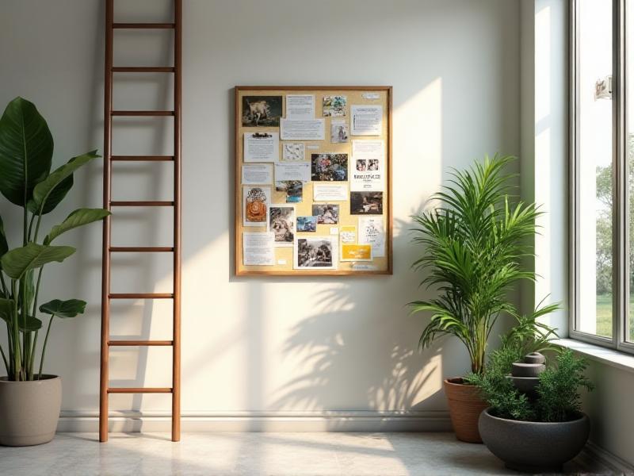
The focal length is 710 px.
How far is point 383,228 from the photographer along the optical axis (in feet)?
14.3

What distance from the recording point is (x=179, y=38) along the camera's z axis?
4.23 meters

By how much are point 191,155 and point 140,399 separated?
1.51 m

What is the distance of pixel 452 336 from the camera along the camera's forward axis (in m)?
4.36

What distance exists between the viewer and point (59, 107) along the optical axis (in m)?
4.36

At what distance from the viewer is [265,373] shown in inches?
170

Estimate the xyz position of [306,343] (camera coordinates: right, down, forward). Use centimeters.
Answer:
(-7, 64, 434)

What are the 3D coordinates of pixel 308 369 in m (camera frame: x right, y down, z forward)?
(-0.05, 0.80, 4.34)

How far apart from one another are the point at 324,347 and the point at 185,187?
129 centimetres

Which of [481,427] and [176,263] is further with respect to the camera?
[176,263]

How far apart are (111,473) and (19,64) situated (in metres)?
2.53

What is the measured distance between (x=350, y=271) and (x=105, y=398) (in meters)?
1.61

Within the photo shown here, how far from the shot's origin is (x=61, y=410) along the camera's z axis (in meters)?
4.31

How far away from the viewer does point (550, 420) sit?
11.0 feet

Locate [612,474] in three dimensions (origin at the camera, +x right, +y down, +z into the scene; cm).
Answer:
(133, 106, 321)

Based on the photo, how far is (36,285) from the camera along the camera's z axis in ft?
14.0

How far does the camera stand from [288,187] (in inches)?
171

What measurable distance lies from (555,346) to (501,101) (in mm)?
1547

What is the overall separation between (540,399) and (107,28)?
3.18 metres

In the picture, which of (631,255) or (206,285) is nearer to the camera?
(631,255)

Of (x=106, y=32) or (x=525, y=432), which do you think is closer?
(x=525, y=432)
